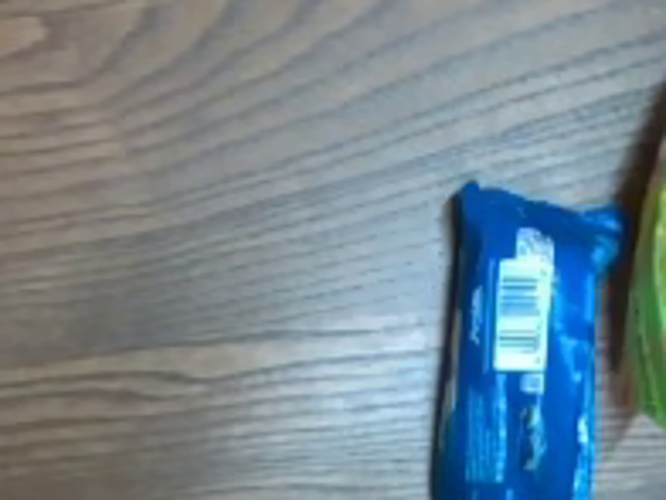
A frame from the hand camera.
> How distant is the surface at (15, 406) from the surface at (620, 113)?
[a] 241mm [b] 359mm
[a] 241mm
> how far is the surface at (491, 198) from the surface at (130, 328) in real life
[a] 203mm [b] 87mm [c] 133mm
[c] 133mm
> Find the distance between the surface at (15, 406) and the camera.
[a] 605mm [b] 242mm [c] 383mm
[c] 383mm
